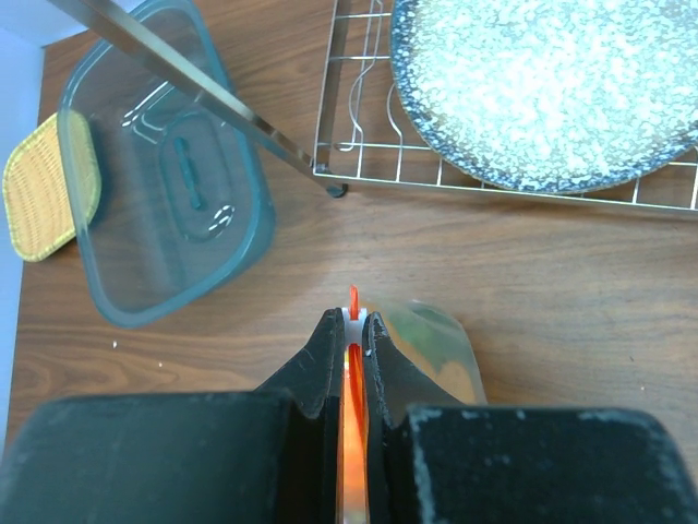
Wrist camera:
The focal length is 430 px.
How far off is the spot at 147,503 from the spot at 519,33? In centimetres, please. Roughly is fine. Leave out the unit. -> 40
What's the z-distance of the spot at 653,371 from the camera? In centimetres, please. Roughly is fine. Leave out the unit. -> 33
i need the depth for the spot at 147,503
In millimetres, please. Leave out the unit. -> 29
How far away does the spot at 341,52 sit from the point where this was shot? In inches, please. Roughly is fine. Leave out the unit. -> 16
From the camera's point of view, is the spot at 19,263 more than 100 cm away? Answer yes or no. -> No
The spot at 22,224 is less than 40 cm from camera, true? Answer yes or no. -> No
